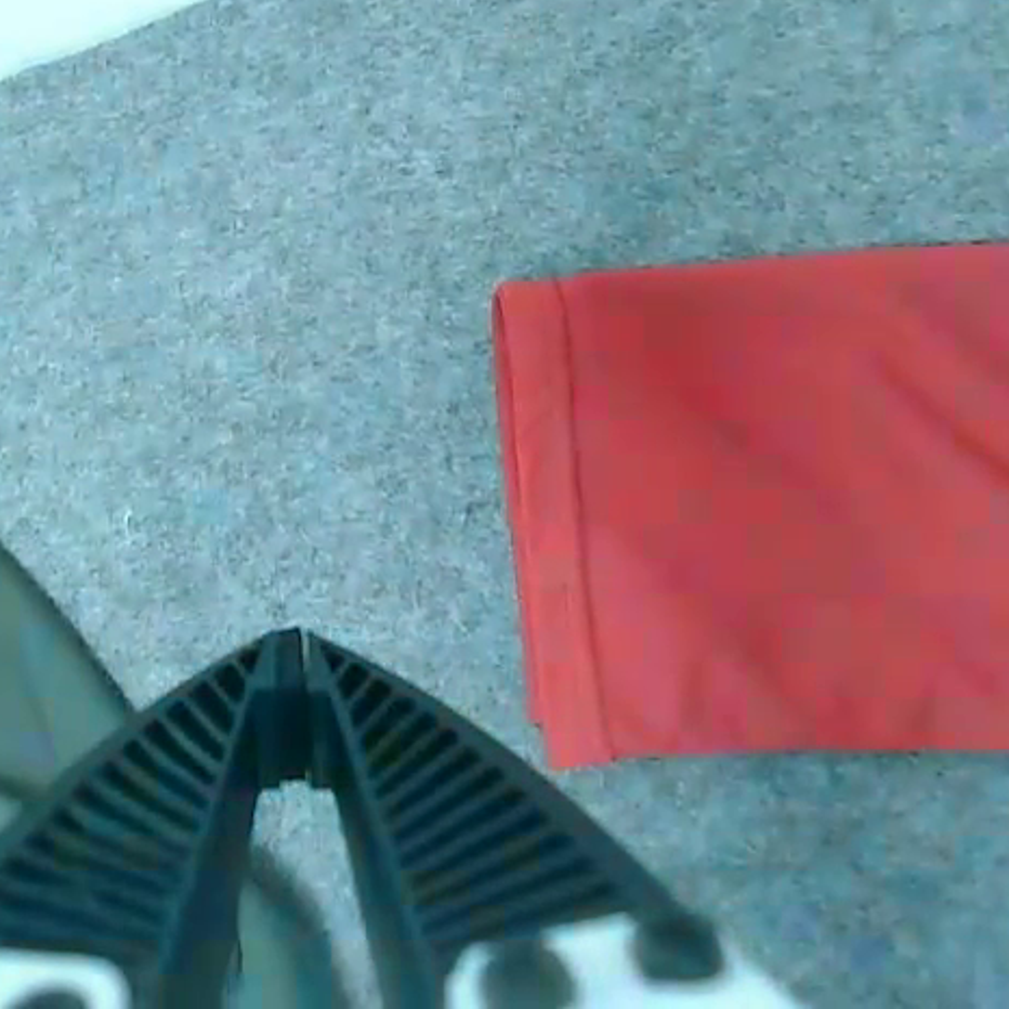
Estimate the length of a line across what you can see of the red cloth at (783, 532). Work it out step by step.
Actual span ≈ 14.9 cm
Edge pixels: (775, 260), (790, 749)
Span in the image = sqrt((790 - 775)^2 + (749 - 260)^2) = 489 px
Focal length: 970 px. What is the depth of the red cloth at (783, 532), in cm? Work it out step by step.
Depth = focal length * actual span / span in the image = 970 * 14.9 / 489 = 29.6 cm
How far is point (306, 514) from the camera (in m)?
0.325
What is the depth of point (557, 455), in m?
0.304
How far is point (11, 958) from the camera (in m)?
0.076
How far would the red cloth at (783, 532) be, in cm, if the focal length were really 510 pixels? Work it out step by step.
Depth = focal length * actual span / span in the image = 510 * 14.9 / 489 = 15.5 cm
